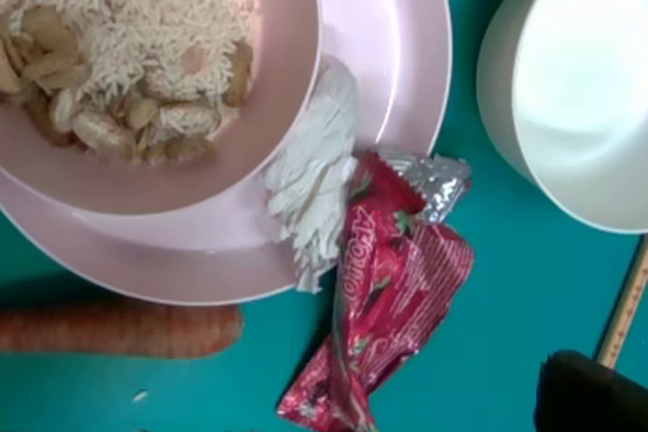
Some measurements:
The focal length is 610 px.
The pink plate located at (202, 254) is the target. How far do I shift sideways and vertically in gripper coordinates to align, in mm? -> 20 left and 73 down
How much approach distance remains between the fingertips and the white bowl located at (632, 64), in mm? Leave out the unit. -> 192
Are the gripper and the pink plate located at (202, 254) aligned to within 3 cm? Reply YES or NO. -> NO
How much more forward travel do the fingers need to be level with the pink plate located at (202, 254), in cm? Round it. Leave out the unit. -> 14
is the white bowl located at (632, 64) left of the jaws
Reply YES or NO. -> NO
